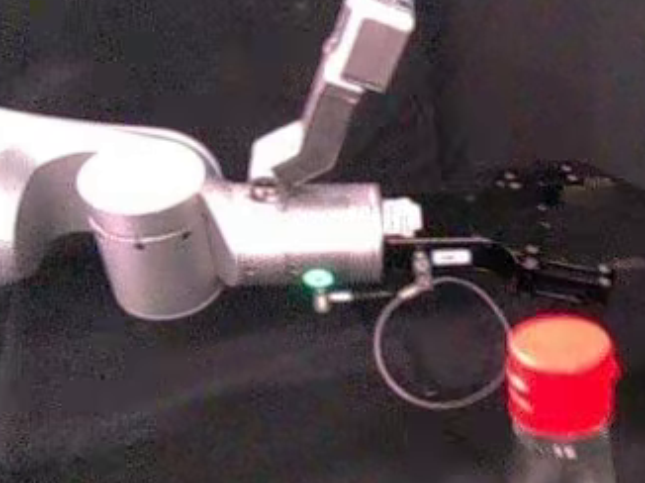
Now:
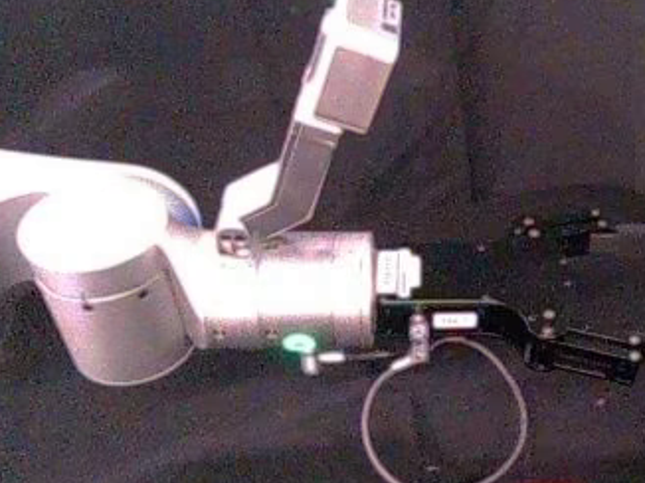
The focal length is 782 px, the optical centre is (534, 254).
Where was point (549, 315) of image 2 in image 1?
[531, 250]
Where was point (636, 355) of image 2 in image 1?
[606, 281]
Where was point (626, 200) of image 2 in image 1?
[586, 167]
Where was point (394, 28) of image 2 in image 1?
[407, 4]
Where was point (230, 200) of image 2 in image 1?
[259, 155]
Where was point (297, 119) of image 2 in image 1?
[326, 80]
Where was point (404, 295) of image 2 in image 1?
[408, 235]
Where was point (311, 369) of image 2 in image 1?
[322, 307]
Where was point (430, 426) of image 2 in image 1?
[425, 361]
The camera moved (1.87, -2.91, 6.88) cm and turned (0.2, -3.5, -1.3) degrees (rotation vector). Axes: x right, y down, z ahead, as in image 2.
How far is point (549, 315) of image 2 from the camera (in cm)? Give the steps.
Same point in image 1: (531, 250)
Lens distortion: small
Corrected for the turn = (531, 250) rotated by (-0.2, 3.5, 1.3) degrees = (579, 253)
Parallax in y = 253 - 315 = -62 px
Pixels from centre = 253 - 254 = -1 px
Depth = (focal length × move down - pixels from centre × move ahead) / parallax = (782 × (-2.91) - (-1) × 6.88) / (-62) = (-2275.62 - (-6.88)) / (-62) = -2268.74 / (-62) = 36.6 cm
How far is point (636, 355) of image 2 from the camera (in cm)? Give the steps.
Same point in image 1: (606, 281)
Lens distortion: small
Corrected for the turn = (606, 281) rotated by (-0.2, 3.5, 1.3) degrees = (654, 286)
Parallax in y = 286 - 355 = -69 px
Pixels from centre = 286 - 254 = 32 px
Depth = (focal length × move down - pixels from centre × move ahead) / parallax = (782 × (-2.91) - 32 × 6.88) / (-69) = (-2275.62 - 220.16) / (-69) = -2495.78 / (-69) = 36.2 cm
